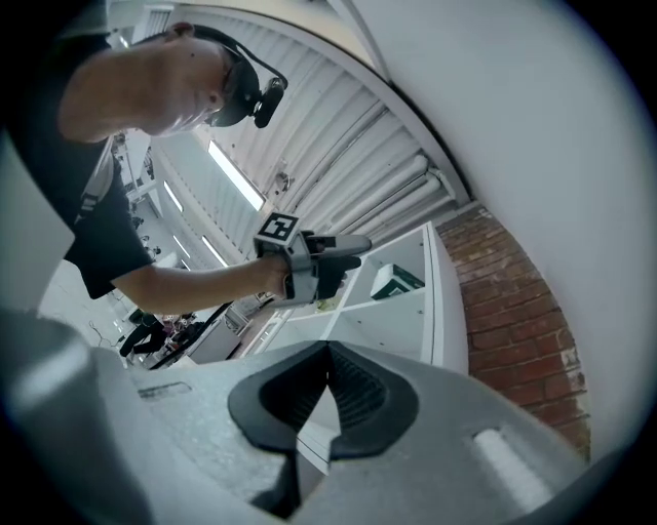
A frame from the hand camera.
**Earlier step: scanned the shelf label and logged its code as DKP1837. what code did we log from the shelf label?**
DKP1837

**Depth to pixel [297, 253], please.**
Approximately 221 mm.

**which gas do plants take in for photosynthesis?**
Carbon dioxide

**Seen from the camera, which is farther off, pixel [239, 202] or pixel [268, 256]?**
Pixel [239, 202].

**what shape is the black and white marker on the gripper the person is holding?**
The marker is square.

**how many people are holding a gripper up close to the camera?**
Just one

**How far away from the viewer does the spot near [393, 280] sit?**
About 332 mm from the camera.

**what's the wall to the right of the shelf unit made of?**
Red brick

